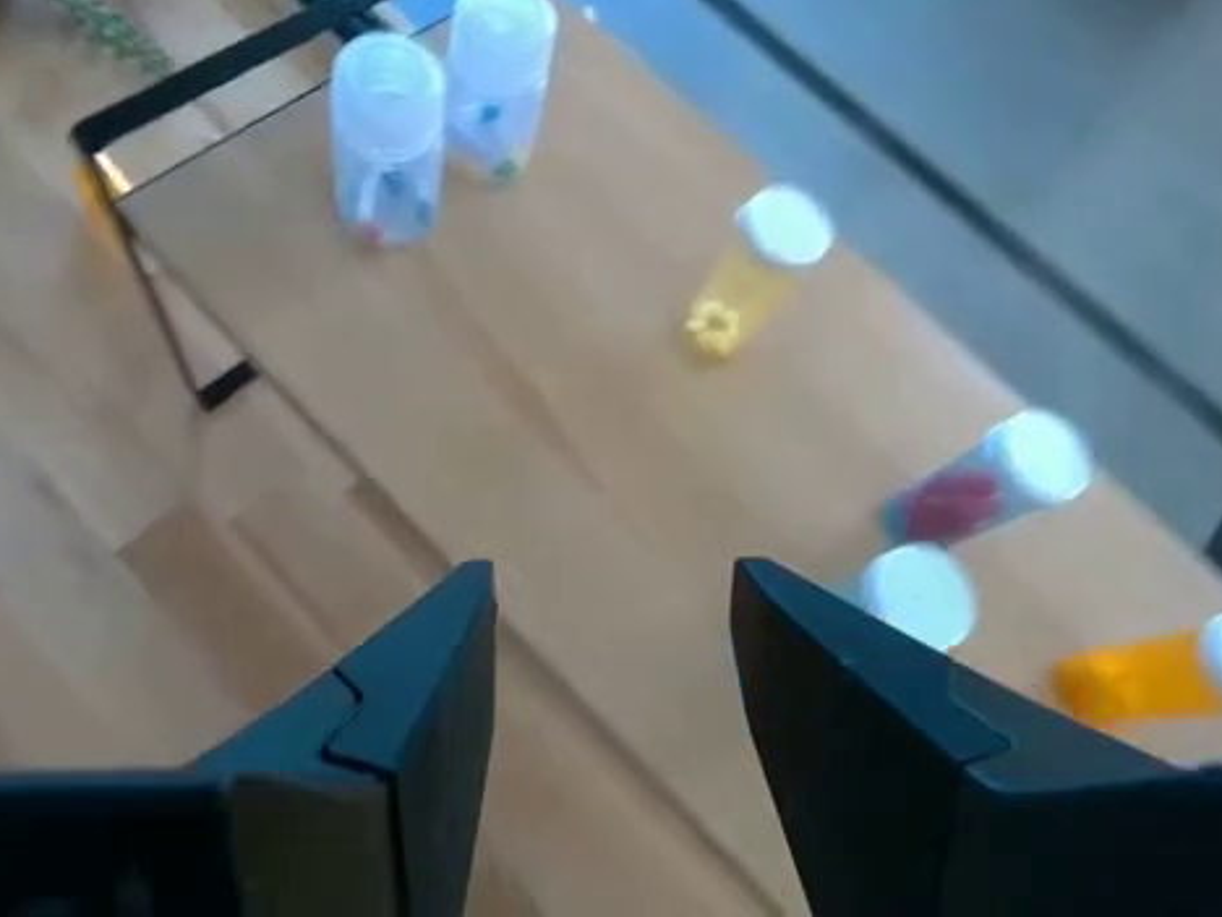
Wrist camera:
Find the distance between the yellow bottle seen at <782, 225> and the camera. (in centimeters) about 24.1 centimeters
